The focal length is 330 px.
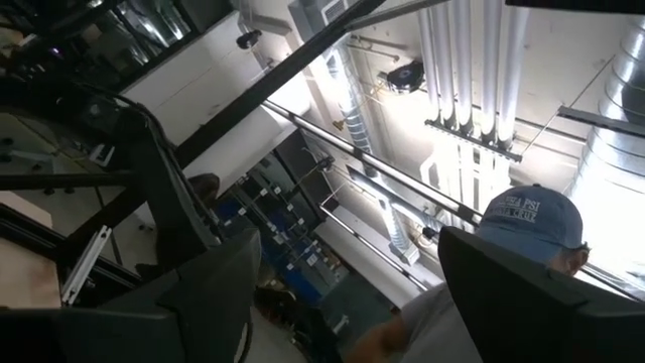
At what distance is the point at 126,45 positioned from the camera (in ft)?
14.174

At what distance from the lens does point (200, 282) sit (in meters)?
0.068

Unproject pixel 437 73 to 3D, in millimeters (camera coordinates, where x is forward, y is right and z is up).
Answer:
(2557, 890, 881)

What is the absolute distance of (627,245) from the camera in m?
2.379

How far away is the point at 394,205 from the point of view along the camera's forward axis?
521.8cm

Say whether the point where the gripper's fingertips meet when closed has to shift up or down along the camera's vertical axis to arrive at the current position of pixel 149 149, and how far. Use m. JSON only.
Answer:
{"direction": "up", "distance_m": 0.060}

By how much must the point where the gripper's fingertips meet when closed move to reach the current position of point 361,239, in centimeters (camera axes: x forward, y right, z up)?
(588.6, 66.0, -97.4)

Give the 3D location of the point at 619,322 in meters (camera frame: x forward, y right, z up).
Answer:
(0.049, 0.045, -0.021)

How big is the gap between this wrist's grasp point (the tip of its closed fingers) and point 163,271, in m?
0.286

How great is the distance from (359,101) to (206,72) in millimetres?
2613

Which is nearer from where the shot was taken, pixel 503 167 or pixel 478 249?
pixel 478 249

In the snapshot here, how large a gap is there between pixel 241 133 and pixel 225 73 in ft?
3.643

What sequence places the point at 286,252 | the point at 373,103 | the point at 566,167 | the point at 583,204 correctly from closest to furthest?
the point at 583,204 → the point at 566,167 → the point at 373,103 → the point at 286,252

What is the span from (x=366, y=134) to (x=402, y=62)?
119.6 cm

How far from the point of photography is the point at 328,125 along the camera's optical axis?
520.8cm

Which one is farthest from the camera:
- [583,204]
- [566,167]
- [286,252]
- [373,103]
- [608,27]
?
[286,252]

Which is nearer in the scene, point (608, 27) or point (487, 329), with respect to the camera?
point (487, 329)

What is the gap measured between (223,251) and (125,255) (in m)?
3.894

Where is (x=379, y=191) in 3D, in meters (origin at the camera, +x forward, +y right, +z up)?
(5.237, 0.875, -0.094)

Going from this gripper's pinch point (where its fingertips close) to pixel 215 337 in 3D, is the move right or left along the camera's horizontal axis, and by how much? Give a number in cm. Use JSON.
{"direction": "left", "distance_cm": 3.5}

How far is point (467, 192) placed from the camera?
11.589ft

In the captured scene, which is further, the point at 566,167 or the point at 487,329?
the point at 566,167

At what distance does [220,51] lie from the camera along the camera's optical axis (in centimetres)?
525.0

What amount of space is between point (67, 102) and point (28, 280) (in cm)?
36.4

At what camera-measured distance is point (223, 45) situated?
5.273 meters

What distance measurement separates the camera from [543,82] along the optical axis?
92.83 inches

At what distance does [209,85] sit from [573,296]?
226.45 inches
